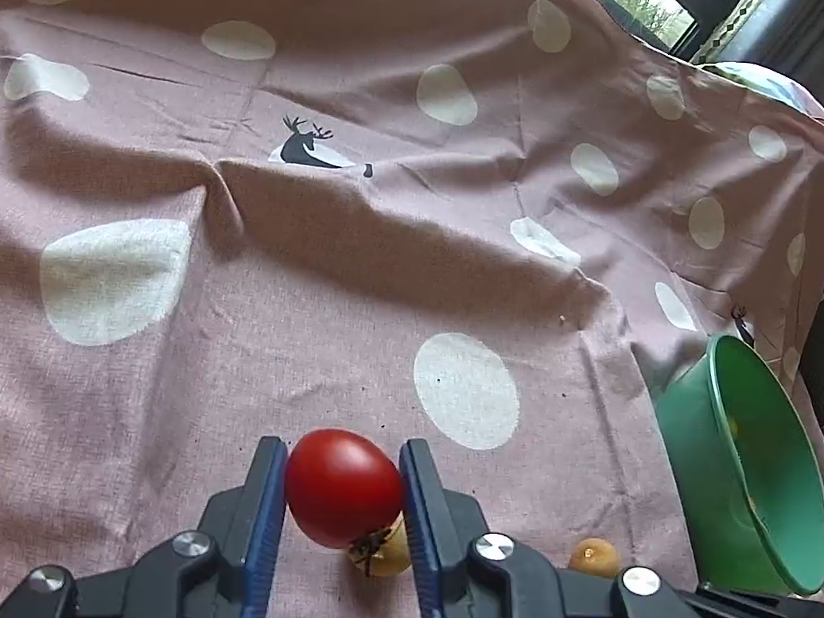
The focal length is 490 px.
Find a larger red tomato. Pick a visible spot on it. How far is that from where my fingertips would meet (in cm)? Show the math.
Where the fingertips would meet: at (348, 458), depth ≈ 13.1 cm
Larger red tomato: at (344, 487), depth ≈ 10.7 cm
Ahead = object depth - fingertip depth = 10.7 - 13.1 = -2.4 cm
Right of the fingertips ≈ -0.1 cm
Down from the fingertips ≈ 0.1 cm
Straight-line distance = √(ahead² + right² + down²) = √((-2.4)² + (-0.1)² + 0.1²) = 2.4 cm
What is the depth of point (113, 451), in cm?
13.6
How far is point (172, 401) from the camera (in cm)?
17.2
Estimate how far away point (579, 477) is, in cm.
24.0
